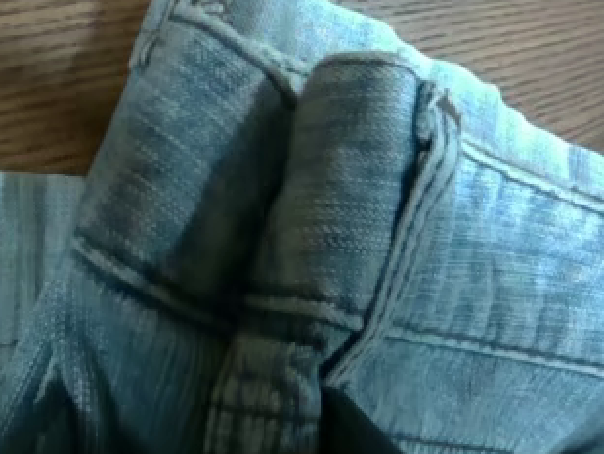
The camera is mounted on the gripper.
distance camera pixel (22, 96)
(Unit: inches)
The range from the camera to pixel (22, 96) is 4 inches.
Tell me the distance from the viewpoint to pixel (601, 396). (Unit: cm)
Pixel (601, 396) has a depth from the camera of 18 centimeters.
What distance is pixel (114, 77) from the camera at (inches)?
The camera is separated from pixel (114, 77) by 5 inches.
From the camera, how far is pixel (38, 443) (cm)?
The camera sees pixel (38, 443) at a depth of 7 centimeters.
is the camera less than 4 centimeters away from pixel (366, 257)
No
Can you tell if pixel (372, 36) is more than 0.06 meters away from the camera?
Yes
